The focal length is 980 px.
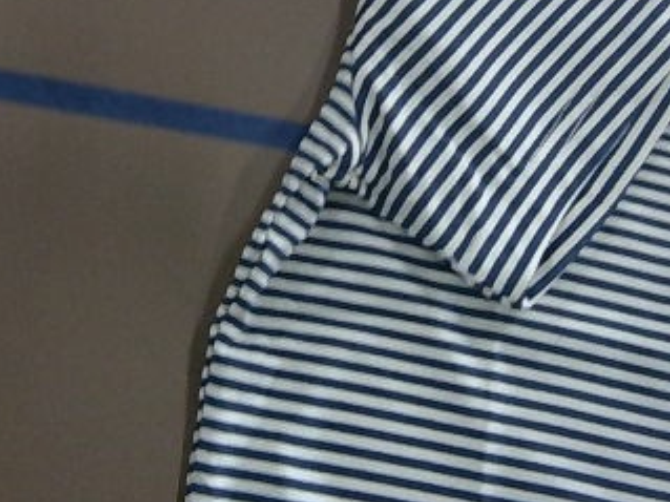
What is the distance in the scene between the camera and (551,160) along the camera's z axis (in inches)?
12.50

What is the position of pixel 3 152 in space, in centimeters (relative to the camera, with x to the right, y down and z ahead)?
(-10.0, -3.0, 29.7)

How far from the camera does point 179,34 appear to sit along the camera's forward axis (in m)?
0.311

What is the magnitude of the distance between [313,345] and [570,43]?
0.443ft

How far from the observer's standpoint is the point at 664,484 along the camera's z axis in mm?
310

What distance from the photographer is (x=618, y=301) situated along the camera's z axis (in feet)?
1.041

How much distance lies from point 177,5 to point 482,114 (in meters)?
0.105

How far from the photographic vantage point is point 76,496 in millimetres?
285

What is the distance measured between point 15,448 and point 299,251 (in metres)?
0.099

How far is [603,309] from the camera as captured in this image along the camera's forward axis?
316 millimetres

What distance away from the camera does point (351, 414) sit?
29.8cm

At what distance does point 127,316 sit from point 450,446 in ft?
0.345

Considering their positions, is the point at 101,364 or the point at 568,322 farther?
the point at 568,322

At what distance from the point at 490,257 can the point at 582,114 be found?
0.199ft

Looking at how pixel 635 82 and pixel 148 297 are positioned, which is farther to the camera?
pixel 635 82

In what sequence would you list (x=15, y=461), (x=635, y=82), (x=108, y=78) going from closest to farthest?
(x=15, y=461) < (x=108, y=78) < (x=635, y=82)

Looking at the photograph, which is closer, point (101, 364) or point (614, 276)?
point (101, 364)

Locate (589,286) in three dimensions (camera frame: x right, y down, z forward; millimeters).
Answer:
(83, 12, 317)

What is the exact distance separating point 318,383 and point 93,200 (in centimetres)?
8.8

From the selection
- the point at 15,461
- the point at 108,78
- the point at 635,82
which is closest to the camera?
the point at 15,461

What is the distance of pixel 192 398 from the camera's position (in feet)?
0.965

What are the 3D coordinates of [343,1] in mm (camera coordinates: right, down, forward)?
(3, -84, 323)

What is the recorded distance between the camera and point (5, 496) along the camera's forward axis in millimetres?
282
